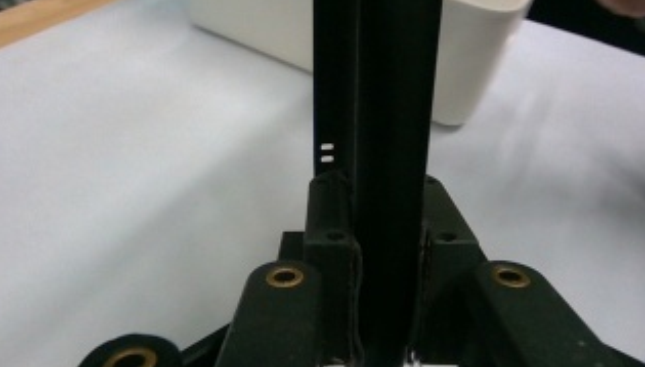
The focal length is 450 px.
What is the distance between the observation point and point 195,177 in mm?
275

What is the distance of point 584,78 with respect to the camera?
15.57 inches

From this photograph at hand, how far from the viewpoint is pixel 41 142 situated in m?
0.286

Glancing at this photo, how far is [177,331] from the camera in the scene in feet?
0.674

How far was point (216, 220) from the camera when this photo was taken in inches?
9.95

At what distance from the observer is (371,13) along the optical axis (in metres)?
0.066

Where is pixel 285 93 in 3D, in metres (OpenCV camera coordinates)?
(-0.028, -0.069, 0.344)

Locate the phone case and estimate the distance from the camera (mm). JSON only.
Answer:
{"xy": [377, 101], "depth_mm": 69}

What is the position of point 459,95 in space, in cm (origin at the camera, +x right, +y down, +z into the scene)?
(9.4, -6.0, 30.5)

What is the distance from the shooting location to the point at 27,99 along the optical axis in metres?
0.315

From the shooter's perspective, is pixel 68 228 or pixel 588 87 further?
pixel 588 87

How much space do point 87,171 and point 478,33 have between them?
0.826 ft

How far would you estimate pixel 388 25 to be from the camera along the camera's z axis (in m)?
0.065

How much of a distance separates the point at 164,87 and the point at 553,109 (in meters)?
0.307

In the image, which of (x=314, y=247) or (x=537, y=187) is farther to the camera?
(x=537, y=187)

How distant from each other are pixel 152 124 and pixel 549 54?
0.362m

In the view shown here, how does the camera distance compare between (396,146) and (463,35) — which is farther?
(463,35)

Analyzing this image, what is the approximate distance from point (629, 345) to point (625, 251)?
6.5 cm
